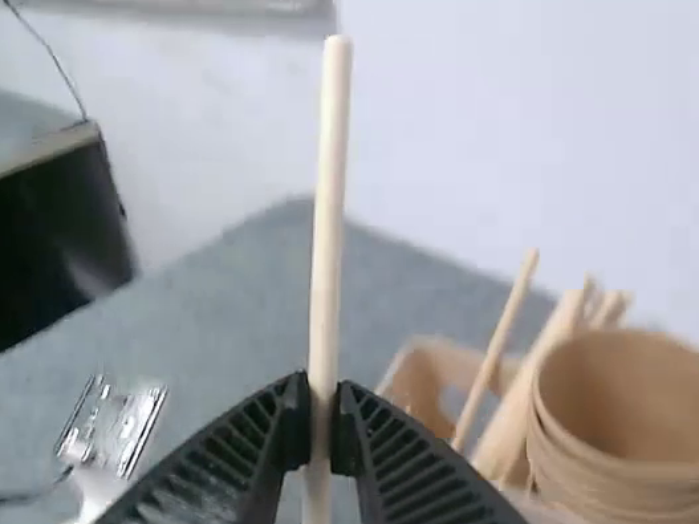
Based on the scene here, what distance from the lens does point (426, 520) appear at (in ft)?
0.283

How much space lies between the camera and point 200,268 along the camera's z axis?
69.9cm

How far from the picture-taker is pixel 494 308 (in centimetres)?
57.8

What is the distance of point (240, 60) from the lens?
27.80 inches

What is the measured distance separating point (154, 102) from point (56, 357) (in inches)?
17.16

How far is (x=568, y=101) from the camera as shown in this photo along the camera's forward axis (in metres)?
0.467

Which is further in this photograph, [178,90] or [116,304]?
[178,90]

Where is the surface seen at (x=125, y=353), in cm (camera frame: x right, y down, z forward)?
(-22.2, 9.0, 59.5)

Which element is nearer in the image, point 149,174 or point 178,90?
point 178,90

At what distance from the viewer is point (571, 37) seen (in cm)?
44.2

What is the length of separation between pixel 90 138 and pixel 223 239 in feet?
1.623

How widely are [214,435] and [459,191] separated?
51.3 cm

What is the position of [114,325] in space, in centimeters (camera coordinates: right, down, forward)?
(-24.8, 6.7, 63.6)

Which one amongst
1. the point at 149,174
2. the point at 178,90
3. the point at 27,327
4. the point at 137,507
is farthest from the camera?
the point at 27,327

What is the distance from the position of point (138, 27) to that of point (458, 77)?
0.504 meters

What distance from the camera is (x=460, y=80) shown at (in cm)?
52.3

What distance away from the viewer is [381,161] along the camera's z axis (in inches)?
25.14

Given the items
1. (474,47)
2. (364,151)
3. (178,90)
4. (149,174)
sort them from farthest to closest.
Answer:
(149,174) > (178,90) > (364,151) > (474,47)

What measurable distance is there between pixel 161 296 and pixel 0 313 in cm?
77.3

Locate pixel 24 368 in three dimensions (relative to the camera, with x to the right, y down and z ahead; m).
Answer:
(-0.324, 0.106, 0.601)

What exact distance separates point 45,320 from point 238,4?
3.012 feet

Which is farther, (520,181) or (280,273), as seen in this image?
(280,273)

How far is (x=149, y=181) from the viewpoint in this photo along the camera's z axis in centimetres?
103.6
